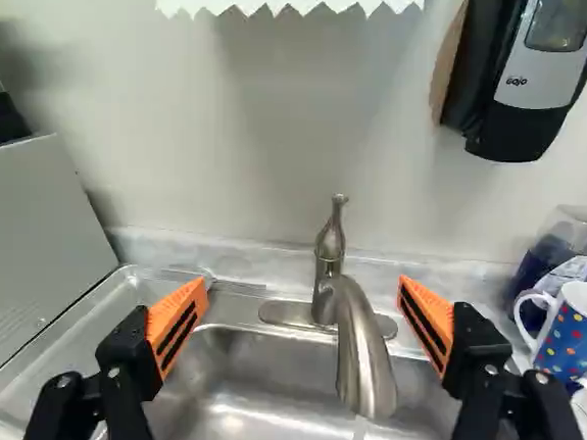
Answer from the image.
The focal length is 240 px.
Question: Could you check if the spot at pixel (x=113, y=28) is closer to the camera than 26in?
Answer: Yes.

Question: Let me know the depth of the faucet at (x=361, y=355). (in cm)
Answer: 20.2cm.

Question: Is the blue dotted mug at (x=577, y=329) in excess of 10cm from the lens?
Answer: Yes.

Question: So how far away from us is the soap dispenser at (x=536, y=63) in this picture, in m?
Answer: 0.234m.

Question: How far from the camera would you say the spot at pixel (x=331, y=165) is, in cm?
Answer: 42.7cm.

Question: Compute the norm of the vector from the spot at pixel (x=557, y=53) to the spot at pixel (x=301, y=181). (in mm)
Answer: 346mm.

